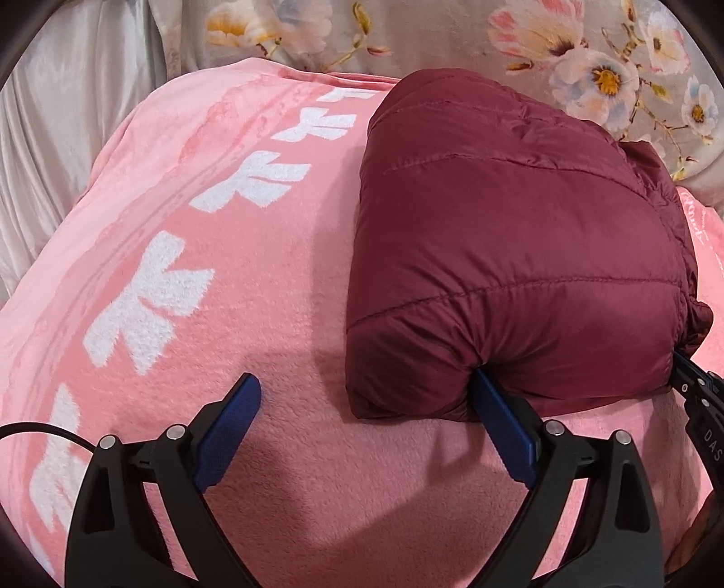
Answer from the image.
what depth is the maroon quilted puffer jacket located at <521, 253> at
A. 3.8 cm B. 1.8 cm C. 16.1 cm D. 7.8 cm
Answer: D. 7.8 cm
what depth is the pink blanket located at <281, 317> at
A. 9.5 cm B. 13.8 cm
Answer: B. 13.8 cm
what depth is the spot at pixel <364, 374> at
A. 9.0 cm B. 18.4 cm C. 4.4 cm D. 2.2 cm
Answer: A. 9.0 cm
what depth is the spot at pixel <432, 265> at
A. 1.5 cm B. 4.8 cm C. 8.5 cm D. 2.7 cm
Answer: C. 8.5 cm
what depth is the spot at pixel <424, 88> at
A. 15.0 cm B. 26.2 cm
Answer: A. 15.0 cm
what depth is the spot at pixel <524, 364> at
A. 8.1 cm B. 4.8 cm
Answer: A. 8.1 cm
